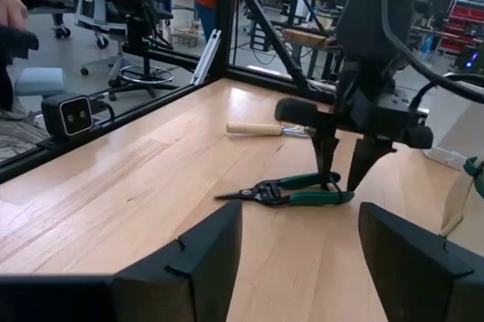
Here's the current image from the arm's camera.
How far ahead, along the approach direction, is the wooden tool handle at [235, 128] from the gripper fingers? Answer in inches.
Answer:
approx. 14in
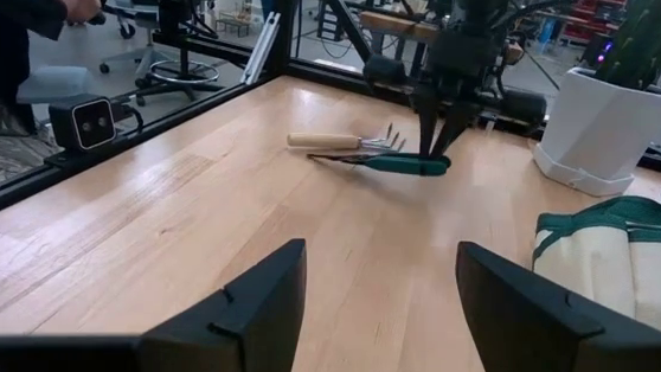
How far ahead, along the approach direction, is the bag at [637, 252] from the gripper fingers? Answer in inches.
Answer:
approx. 4in
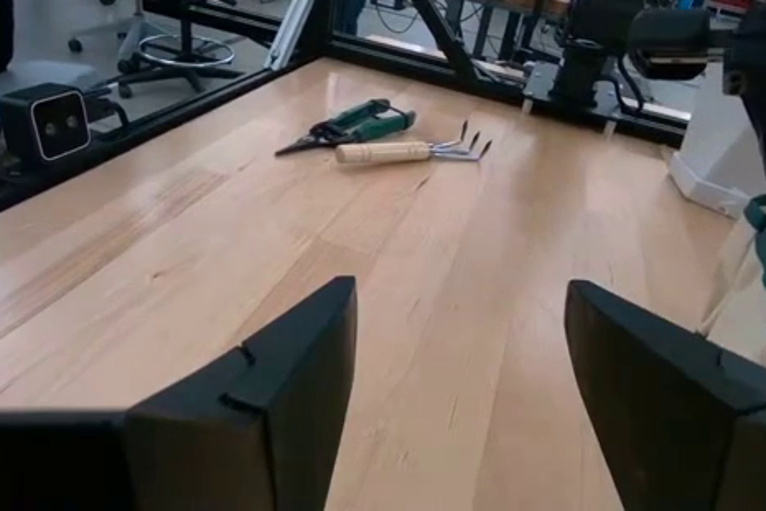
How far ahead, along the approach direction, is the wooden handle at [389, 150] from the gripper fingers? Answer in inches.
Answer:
approx. 15in
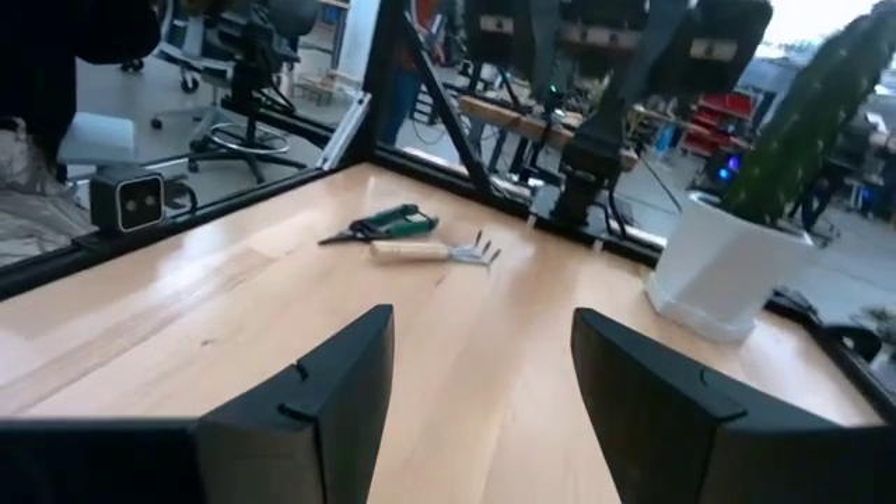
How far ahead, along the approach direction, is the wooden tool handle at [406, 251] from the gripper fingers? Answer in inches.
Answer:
approx. 14in
